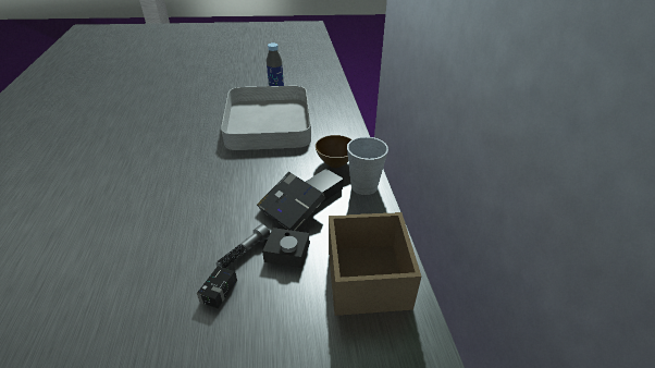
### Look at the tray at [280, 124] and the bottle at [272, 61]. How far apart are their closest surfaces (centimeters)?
4.6

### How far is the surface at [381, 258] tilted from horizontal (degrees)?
0

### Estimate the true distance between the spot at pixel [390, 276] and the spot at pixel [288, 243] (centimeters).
20.9

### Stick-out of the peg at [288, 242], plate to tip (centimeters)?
1.1

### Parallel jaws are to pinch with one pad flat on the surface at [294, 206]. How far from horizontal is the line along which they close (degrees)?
68

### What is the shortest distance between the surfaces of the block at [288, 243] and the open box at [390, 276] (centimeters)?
3.9

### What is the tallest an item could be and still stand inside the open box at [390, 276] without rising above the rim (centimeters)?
8.2

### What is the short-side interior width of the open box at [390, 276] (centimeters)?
11.9

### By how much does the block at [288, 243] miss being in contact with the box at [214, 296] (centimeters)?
6.0

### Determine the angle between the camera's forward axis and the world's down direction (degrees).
52

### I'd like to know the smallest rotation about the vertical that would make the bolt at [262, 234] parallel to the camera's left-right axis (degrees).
52

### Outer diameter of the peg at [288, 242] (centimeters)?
3.1

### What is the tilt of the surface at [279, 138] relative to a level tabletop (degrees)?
90

